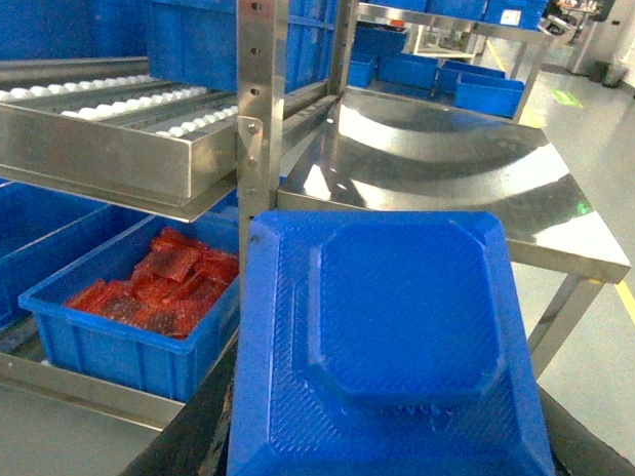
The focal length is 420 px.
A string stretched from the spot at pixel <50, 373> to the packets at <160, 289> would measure 10.5 inches.
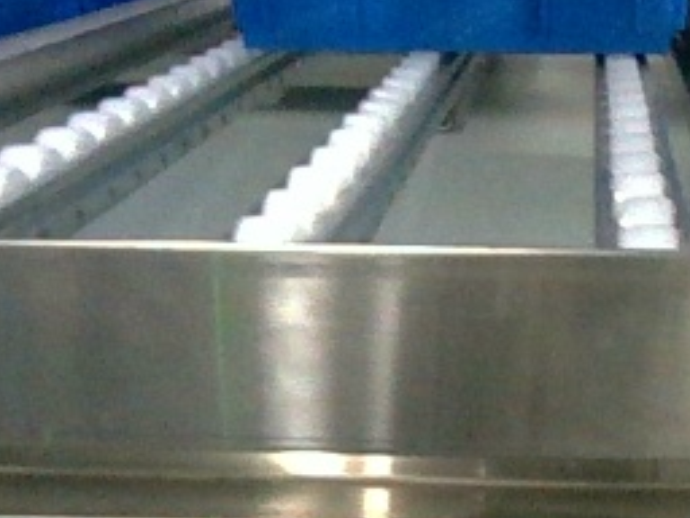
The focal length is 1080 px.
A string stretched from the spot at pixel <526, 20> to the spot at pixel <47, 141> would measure 13.6 inches.
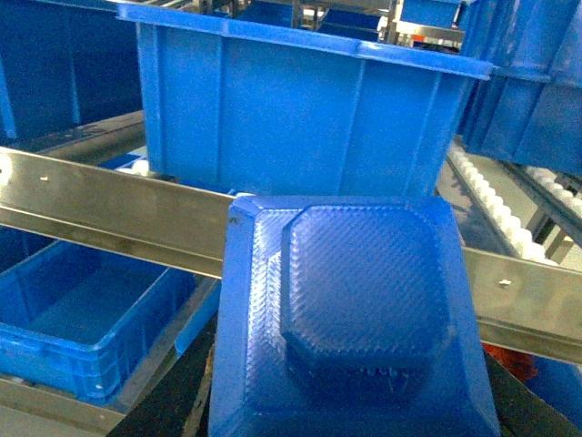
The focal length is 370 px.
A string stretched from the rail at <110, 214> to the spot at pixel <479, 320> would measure 15.2 inches.
